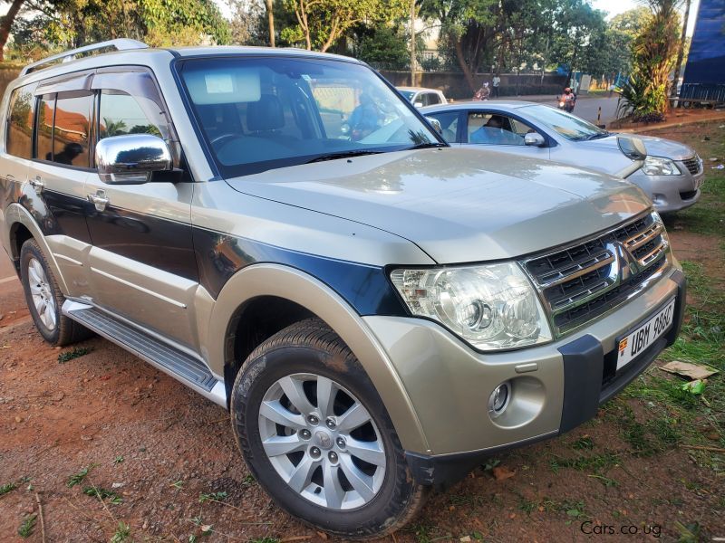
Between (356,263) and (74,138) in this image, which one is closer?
(356,263)

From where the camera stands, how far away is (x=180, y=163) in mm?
2594

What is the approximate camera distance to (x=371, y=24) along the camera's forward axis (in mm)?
30891

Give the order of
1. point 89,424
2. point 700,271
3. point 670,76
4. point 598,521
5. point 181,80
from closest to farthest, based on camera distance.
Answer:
point 598,521 < point 181,80 < point 89,424 < point 700,271 < point 670,76

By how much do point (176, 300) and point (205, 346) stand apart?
0.89ft

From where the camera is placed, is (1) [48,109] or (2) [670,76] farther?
(2) [670,76]

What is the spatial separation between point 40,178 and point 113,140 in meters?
1.64

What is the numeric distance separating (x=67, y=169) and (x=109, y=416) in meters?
1.46

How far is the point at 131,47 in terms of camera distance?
129 inches

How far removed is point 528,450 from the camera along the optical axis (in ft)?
9.06

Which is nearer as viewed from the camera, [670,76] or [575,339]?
[575,339]

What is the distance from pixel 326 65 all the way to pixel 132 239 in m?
1.47

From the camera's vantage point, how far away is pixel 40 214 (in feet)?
12.3

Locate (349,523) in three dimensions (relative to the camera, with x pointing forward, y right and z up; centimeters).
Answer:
(216, -5, -93)

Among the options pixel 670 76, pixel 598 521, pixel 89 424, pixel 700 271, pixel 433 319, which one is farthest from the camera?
pixel 670 76

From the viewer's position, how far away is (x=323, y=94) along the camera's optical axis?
3.26 metres

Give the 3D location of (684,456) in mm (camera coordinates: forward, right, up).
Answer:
(2629, 1443, -830)

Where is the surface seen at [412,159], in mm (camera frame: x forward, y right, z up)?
(2857, 245, 545)

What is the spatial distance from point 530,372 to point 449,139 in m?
5.42

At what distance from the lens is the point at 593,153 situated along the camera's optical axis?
20.3ft

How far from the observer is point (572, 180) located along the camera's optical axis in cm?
251

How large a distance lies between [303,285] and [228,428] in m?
1.45

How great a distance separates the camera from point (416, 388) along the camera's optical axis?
5.90 ft
